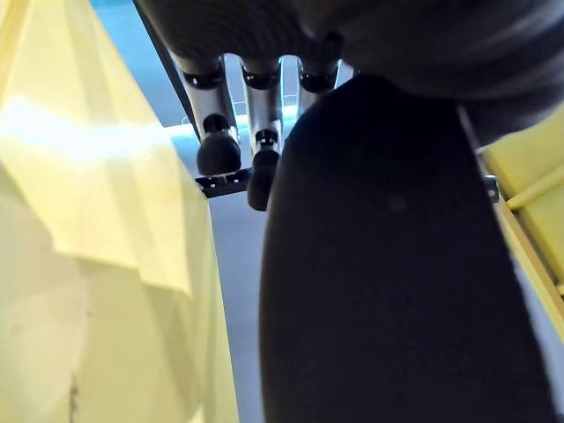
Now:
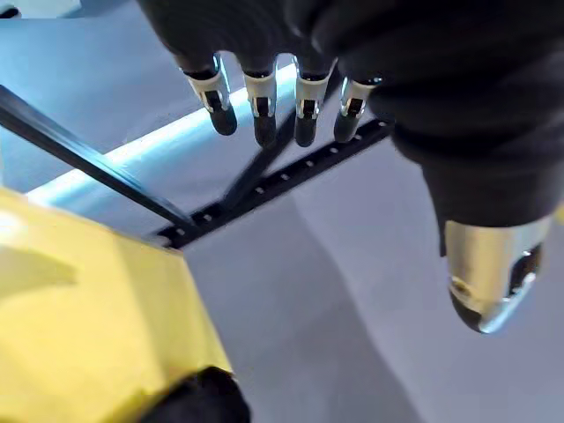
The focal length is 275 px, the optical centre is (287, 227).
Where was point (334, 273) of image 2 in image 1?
hidden
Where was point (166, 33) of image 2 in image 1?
on the gripper
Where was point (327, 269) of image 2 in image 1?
hidden
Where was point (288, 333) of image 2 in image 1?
hidden
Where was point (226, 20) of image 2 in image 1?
on the gripper
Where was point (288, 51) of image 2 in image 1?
on the gripper
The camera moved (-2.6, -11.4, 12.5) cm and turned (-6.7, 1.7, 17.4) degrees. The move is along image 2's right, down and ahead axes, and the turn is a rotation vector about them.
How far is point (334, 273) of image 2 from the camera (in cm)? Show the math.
In image 1: hidden, so can't triangulate
Depth by eye: about 73.0 cm
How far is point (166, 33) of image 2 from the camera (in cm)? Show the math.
In image 1: it moves with the camera, so can't triangulate
Depth by eye: about 7.8 cm
